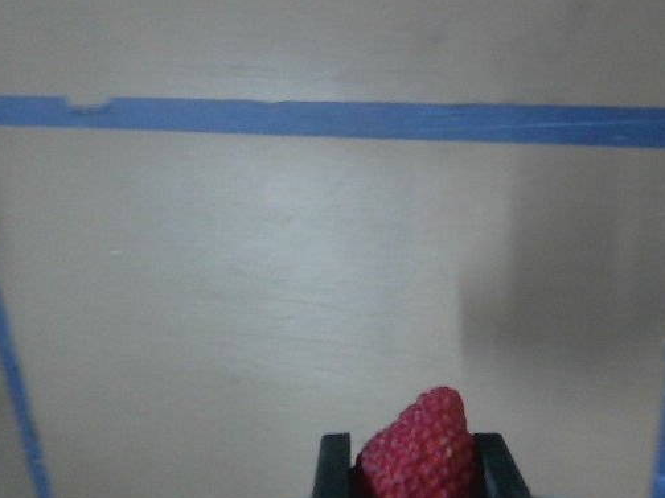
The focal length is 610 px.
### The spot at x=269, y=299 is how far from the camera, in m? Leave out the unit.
0.202

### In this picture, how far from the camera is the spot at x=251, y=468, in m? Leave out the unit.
0.229

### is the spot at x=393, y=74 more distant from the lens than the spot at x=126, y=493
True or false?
False

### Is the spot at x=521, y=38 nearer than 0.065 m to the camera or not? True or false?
False

